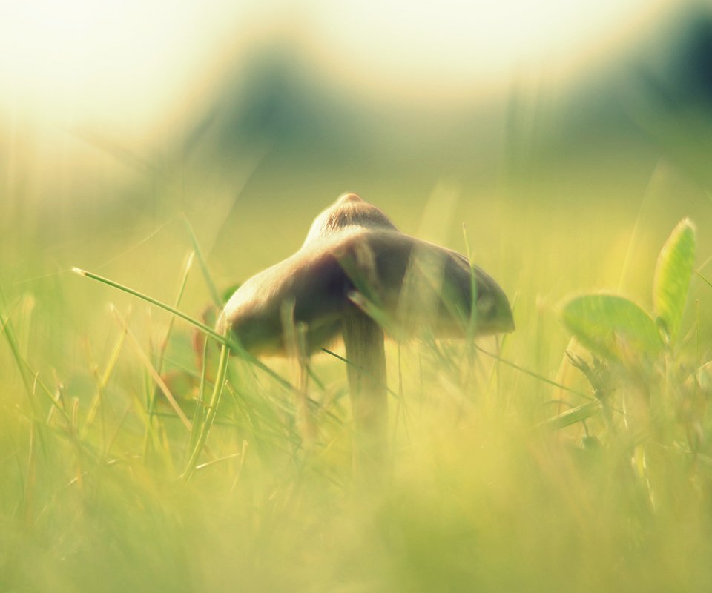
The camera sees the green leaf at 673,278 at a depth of 18 cm.
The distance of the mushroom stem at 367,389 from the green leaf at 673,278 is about 5 cm.
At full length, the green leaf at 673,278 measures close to 2 cm.
